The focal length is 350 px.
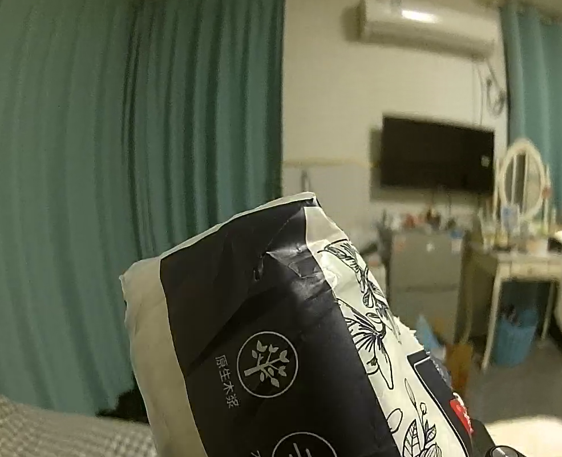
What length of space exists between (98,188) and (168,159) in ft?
1.726

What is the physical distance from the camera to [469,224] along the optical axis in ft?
6.525

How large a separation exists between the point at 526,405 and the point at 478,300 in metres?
0.733

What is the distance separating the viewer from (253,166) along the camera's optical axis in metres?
2.093

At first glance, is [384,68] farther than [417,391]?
Yes

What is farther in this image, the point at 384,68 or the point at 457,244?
the point at 384,68

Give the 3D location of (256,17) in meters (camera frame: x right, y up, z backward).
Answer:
(-0.217, 1.355, -1.966)

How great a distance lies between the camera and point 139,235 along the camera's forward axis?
205.8 centimetres

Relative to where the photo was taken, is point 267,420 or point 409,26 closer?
point 267,420

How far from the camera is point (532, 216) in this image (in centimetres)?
187.4

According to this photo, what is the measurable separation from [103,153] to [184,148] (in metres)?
0.527

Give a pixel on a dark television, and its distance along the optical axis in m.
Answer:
(436, 152), 1.901 m

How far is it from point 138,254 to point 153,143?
0.677 m

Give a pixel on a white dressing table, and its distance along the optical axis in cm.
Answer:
(515, 262), 158.9 cm

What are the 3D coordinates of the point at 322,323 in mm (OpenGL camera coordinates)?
(8, -18, -66)

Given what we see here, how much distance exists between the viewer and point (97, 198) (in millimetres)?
1642

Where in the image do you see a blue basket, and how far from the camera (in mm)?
(515, 336), 1611 mm

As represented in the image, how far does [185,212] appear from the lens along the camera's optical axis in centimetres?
212.9

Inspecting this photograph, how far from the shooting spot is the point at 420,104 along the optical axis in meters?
1.939

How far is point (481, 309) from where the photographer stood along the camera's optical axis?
5.949ft

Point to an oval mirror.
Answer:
(521, 179)

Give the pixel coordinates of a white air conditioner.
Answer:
(424, 25)
